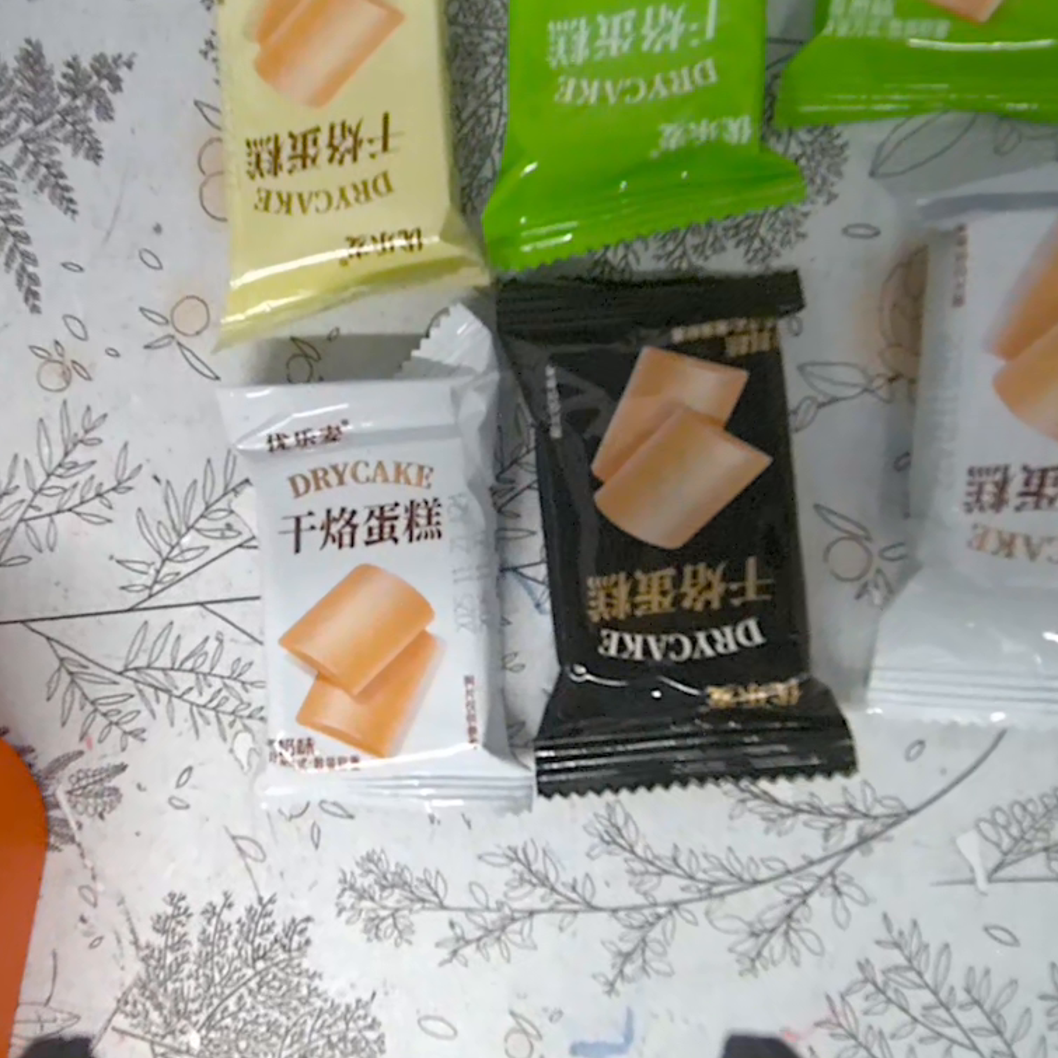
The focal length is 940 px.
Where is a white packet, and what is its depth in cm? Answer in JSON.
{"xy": [366, 461], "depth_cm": 17.5}
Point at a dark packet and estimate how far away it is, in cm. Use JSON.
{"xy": [646, 367], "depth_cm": 16.5}
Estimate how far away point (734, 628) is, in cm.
16.1
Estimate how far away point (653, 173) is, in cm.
16.2
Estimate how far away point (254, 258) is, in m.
0.181
